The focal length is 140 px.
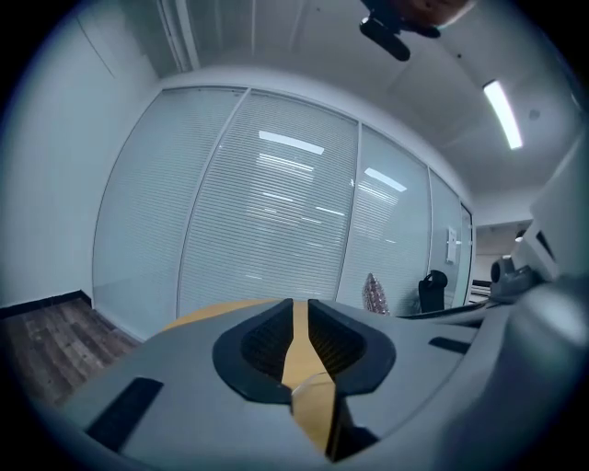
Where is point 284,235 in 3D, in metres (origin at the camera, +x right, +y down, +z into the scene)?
(-0.074, 0.006, 0.883)

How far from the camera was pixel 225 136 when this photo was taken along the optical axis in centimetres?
83.2

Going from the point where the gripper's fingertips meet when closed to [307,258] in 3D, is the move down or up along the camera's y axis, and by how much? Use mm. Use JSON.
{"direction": "down", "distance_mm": 104}

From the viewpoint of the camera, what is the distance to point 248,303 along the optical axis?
679 millimetres

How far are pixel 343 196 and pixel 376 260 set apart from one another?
0.569m

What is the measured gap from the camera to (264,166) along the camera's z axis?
0.877 metres

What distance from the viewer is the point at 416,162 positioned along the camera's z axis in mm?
1216

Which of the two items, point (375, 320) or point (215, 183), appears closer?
point (375, 320)

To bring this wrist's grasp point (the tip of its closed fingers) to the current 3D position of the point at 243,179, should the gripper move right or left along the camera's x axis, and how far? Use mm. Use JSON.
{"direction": "left", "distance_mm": 358}

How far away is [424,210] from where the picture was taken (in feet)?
3.856

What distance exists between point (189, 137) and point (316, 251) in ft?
4.233

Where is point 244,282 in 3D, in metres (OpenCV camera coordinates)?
(-0.327, 0.301, 0.816)

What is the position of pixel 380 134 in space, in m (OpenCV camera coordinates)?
(0.854, -1.023, 1.103)

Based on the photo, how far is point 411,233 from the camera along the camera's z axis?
110.5 cm

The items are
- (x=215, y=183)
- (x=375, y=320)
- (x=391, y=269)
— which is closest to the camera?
(x=375, y=320)

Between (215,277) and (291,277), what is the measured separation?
19.01 inches

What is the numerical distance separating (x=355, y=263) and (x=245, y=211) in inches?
33.41

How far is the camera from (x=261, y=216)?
0.862 meters

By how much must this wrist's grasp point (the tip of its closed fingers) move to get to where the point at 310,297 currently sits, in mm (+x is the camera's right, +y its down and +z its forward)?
(87, 369, 776)

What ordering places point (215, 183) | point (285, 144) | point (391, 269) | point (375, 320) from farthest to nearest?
point (391, 269) → point (285, 144) → point (215, 183) → point (375, 320)

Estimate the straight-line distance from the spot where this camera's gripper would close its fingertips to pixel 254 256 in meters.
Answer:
0.782

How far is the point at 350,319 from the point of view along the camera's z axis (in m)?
0.074

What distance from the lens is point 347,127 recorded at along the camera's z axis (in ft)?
3.397

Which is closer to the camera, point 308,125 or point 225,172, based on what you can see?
point 225,172

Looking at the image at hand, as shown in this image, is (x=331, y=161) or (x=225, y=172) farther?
(x=331, y=161)

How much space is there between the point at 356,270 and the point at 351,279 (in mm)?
74

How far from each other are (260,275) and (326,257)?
447 millimetres
